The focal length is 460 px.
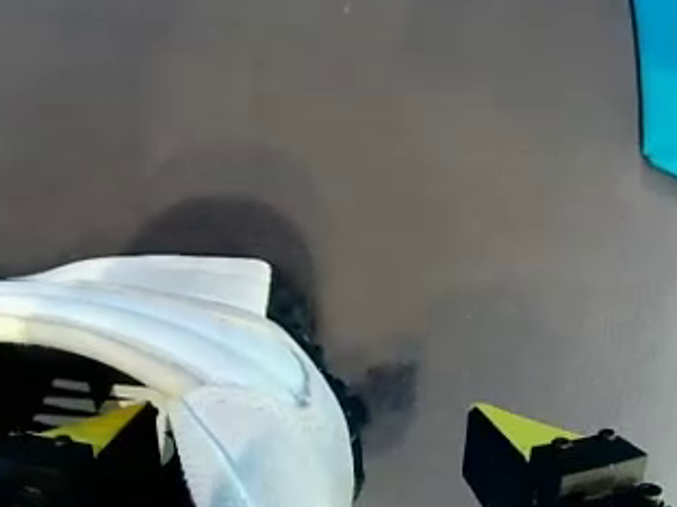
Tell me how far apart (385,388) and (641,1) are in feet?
0.85

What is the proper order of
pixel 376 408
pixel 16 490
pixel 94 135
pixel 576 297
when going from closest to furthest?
pixel 16 490 < pixel 94 135 < pixel 376 408 < pixel 576 297

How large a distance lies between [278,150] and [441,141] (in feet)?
0.21

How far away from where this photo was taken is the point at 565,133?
0.19 metres

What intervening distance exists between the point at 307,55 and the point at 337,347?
113 mm

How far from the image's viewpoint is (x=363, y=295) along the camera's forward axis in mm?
172

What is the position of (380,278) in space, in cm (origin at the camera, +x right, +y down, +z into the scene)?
(1.6, 0.9, 17.3)

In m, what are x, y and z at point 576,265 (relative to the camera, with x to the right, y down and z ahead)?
(0.111, 0.006, 0.194)

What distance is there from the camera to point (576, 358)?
7.69 inches

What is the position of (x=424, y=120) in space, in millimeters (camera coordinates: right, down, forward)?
(35, -53, 176)

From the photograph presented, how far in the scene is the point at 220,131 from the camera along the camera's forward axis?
0.16m

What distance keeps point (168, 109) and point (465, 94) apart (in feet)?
0.40

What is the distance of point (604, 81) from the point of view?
7.81 inches

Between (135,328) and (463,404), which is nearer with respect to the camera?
(135,328)

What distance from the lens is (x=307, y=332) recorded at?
167 mm

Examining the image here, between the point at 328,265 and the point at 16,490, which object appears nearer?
the point at 16,490

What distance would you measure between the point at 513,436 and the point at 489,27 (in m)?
0.17

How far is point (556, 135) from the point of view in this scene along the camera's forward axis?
7.50 inches

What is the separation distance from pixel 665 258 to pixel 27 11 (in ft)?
1.11

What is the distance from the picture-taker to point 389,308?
17.4 cm

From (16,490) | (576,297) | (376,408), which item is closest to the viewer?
(16,490)

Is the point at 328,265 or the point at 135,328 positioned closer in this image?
the point at 135,328

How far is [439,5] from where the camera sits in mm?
177
